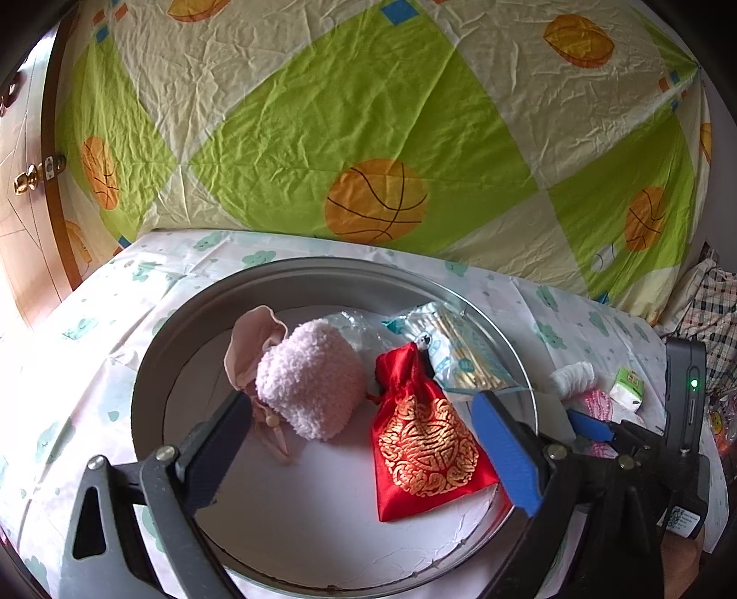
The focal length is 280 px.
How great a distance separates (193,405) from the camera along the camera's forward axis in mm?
182

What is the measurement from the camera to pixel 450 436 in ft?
0.508

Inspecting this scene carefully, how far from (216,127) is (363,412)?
417mm

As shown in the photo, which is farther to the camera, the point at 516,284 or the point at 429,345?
the point at 516,284

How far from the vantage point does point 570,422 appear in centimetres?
19.2

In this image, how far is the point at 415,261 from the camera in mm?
434

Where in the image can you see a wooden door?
(23, 221)

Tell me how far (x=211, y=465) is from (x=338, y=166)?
0.372m

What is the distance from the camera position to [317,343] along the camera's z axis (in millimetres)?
178

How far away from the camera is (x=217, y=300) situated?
0.217 meters

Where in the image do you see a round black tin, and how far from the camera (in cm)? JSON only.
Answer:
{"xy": [152, 368], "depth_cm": 15.1}

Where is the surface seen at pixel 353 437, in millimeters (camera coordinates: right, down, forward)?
(-5, 89, 191)

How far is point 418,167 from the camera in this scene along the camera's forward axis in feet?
1.112

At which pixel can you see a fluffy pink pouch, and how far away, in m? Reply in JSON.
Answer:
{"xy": [306, 378], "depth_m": 0.164}

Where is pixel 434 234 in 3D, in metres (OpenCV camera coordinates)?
(0.118, -0.128, 0.424)

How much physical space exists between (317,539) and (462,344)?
167 millimetres

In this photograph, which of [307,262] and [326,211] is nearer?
[307,262]

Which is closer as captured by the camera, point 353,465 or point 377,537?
point 377,537

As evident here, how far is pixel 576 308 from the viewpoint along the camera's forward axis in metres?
0.405

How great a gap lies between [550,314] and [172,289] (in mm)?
550
